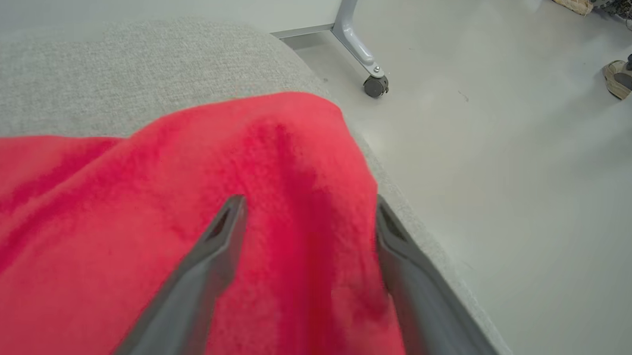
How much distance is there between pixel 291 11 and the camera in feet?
2.132

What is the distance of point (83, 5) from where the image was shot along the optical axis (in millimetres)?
417

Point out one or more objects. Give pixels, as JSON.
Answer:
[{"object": "castered table leg", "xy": [375, 84]}, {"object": "grey padded table", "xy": [60, 72]}, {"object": "garment", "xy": [90, 251]}]

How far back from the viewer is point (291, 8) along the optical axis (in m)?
0.646

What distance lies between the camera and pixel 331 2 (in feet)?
2.227
